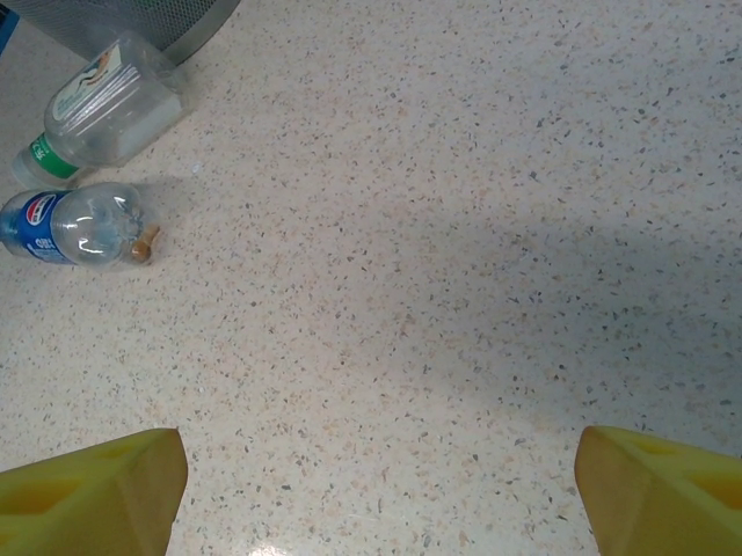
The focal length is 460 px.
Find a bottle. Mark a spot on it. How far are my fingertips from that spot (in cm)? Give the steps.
Where the fingertips would meet: at (379, 451), depth ≈ 9.3 cm
Bottle: at (122, 101), depth ≈ 34.5 cm
Ahead = object depth − fingertip depth = 34.5 − 9.3 = 25.2 cm
Right of the fingertips ≈ -19.3 cm
Down from the fingertips ≈ -17.4 cm
Straight-line distance = √(ahead² + right² + down²) = √(25.2² + (-19.3)² + (-17.4)²) = 36.2 cm
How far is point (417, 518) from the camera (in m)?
0.208
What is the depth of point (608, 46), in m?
0.241
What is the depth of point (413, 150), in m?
0.273
